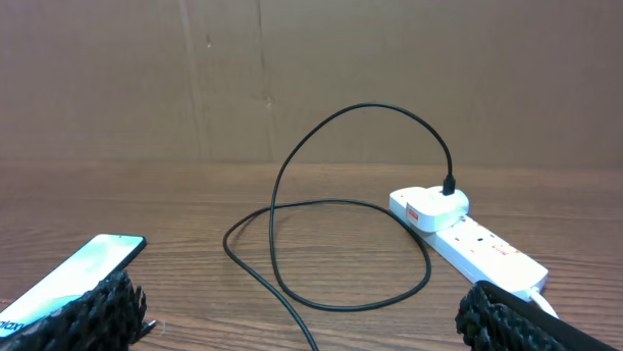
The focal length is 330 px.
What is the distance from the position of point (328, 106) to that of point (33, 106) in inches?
24.55

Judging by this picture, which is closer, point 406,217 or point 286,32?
point 406,217

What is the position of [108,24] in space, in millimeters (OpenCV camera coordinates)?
(-367, -272, 589)

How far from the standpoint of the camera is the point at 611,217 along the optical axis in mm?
433

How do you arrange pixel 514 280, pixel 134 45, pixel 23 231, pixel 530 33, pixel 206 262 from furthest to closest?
pixel 134 45, pixel 530 33, pixel 23 231, pixel 206 262, pixel 514 280

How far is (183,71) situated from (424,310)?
0.555m

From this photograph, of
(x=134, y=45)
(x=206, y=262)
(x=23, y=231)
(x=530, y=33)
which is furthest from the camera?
(x=134, y=45)

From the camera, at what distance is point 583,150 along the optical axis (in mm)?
562

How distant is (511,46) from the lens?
51.3cm

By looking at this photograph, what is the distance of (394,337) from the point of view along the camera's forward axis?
0.289m

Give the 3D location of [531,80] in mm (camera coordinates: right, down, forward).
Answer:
(353, -153, 528)

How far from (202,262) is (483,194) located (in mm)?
413

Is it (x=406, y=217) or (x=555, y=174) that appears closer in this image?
(x=406, y=217)

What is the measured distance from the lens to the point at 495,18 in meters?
0.500

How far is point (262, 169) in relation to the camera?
62.4cm

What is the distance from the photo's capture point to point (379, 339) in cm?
28.7

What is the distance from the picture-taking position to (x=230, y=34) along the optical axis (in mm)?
567

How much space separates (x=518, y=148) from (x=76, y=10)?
823 millimetres

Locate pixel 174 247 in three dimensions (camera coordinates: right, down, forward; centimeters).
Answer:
(-17.4, 9.2, 41.8)

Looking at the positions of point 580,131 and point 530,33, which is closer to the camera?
point 530,33

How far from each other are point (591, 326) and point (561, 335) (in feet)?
1.033

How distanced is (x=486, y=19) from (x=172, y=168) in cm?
60.4

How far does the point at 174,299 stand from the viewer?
0.339 m
